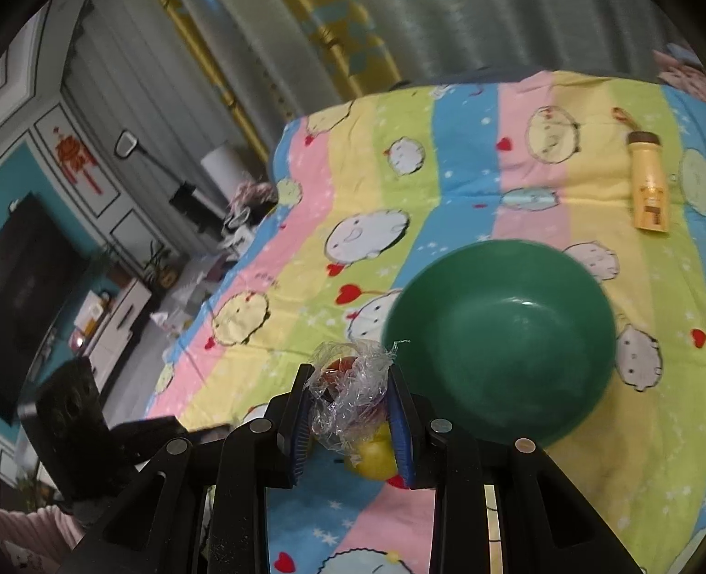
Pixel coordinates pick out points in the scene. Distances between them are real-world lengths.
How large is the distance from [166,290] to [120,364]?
77.6 centimetres

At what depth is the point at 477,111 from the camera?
378 millimetres

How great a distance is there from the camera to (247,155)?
3.938ft

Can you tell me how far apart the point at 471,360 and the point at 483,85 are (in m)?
0.449

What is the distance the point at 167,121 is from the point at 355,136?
53.37 inches

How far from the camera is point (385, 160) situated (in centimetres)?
52.0

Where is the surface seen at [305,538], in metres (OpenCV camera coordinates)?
(-0.046, 0.247, 0.195)

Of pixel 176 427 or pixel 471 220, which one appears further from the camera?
pixel 471 220

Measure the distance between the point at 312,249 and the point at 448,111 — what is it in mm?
371

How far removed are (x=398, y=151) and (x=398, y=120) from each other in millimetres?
62

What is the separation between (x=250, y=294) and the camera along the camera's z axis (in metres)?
0.543

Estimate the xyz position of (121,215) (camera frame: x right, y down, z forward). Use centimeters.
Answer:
(-197.1, -64.4, 176.6)

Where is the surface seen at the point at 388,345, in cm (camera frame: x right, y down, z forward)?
(3.1, 5.1, 24.5)

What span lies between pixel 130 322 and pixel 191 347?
184.7 centimetres

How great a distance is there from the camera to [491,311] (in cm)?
29.2

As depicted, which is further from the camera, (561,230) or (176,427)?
(561,230)

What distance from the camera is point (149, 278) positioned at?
1.961 meters

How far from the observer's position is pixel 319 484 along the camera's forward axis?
237 mm

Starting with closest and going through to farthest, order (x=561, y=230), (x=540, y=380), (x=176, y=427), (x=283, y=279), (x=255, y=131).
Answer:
(x=176, y=427), (x=540, y=380), (x=561, y=230), (x=283, y=279), (x=255, y=131)

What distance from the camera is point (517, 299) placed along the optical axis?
274 millimetres

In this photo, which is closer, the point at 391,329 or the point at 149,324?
the point at 391,329

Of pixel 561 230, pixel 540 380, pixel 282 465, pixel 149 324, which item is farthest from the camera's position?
pixel 149 324

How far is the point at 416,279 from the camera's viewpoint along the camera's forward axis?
10.94 inches
